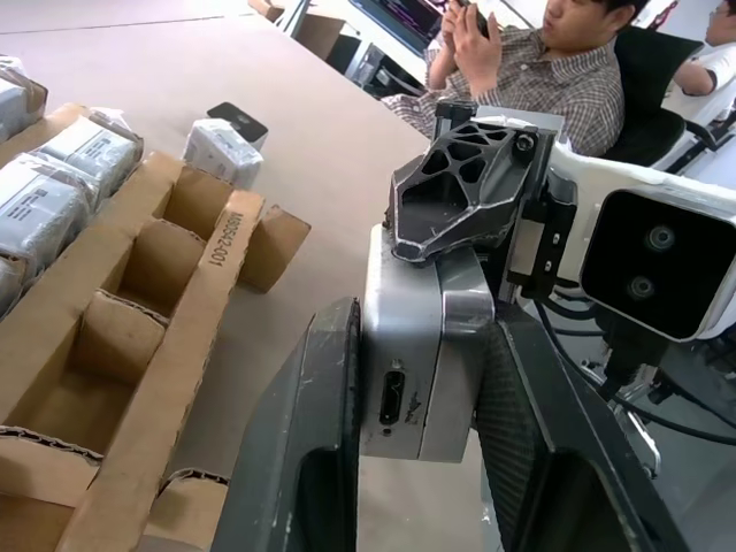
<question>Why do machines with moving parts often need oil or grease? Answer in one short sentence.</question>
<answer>Lubrication reduces friction and wear between the moving parts.</answer>
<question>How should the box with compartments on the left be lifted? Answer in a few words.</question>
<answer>Support it from underneath, keeping it level</answer>
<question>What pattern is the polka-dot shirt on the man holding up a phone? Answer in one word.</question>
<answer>Checked</answer>
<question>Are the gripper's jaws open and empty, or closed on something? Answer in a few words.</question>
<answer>Closed on a silver object</answer>
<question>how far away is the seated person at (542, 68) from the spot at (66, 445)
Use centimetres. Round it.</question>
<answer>107 cm.</answer>
